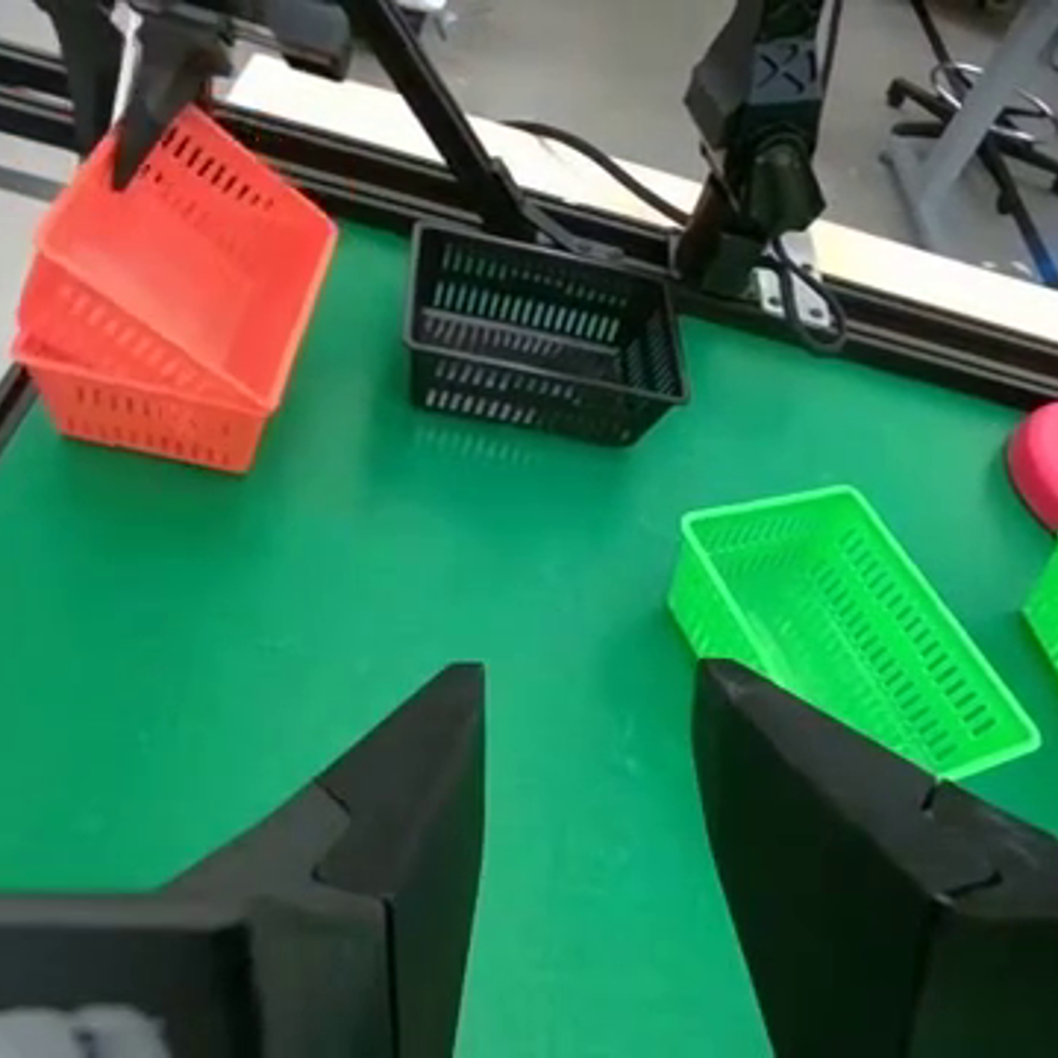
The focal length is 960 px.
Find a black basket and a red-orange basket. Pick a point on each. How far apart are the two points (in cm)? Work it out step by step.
Black basket: at (539, 327), depth ≈ 56.7 cm
Red-orange basket: at (180, 263), depth ≈ 49.3 cm
Offset in the image plane ≈ 19.0 cm
Depth offset = 56.7 - 49.3 = 7.4 cm
Total distance = √(offset in the image plane² + depth offset²) = √(19.0² + 7.4²) = 20.4 cm
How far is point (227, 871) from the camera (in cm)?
6.0
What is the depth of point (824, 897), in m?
0.074
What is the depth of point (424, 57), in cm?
52.1
